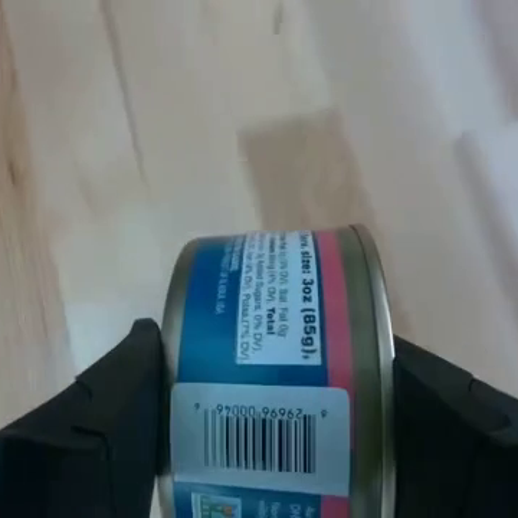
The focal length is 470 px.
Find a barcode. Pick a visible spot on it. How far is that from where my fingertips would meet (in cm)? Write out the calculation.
Where the fingertips would meet: at (256, 345), depth ≈ 11.0 cm
Barcode: at (252, 443), depth ≈ 8.2 cm
Ahead = object depth - fingertip depth = 8.2 - 11.0 = -2.8 cm
Right of the fingertips ≈ -0.3 cm
Down from the fingertips ≈ 1.3 cm
Total distance = √(ahead² + right² + down²) = √((-2.8)² + (-0.3)² + 1.3²) = 3.1 cm
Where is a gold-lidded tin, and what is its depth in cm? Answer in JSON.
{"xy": [271, 253], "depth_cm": 9.9}
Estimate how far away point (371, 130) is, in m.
0.202
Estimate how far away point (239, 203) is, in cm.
19.6
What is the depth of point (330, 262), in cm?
9.4
